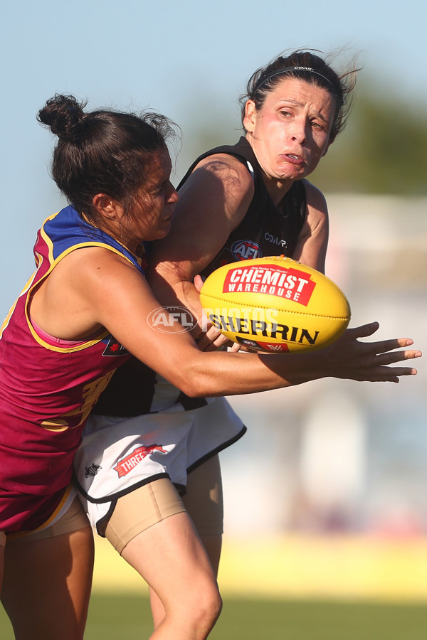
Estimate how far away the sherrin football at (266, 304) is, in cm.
1466.1
